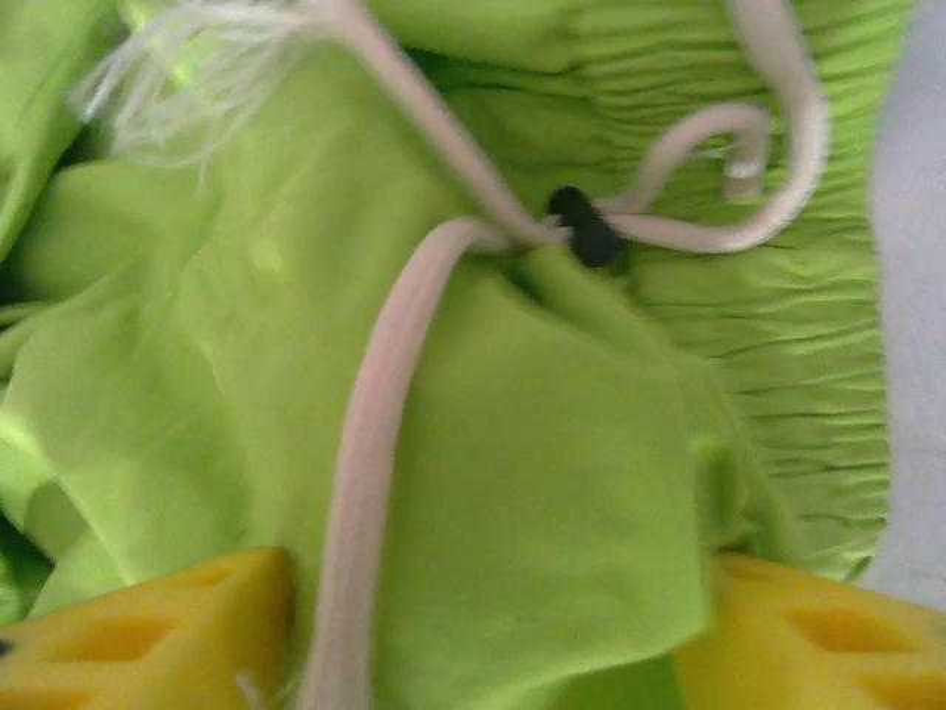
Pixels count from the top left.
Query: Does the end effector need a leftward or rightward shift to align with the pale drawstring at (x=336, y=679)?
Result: left
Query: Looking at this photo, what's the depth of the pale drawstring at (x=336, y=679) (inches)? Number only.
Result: 2.6
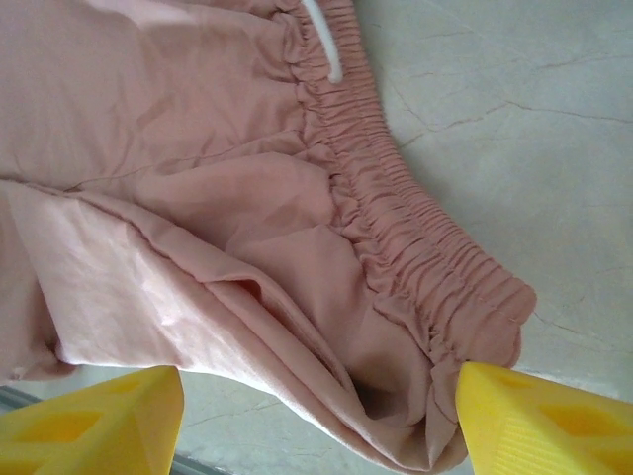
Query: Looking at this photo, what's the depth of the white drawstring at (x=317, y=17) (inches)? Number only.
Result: 7.1
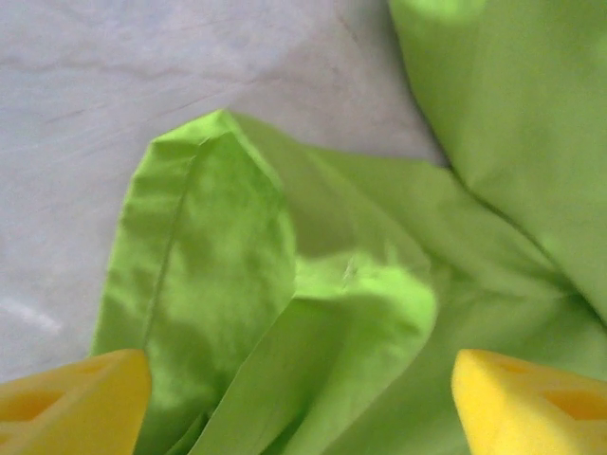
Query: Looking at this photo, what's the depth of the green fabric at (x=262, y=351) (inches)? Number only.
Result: 5.3
